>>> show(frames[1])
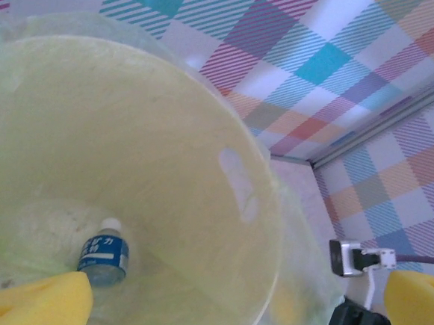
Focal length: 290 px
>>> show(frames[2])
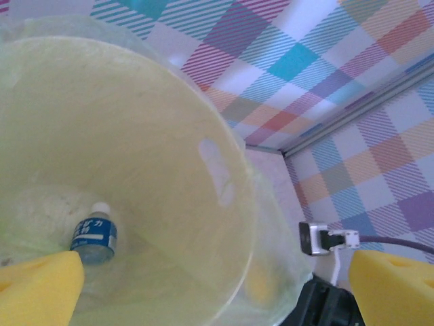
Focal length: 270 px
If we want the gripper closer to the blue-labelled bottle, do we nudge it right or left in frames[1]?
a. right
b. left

b

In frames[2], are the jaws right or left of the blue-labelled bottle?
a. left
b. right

b

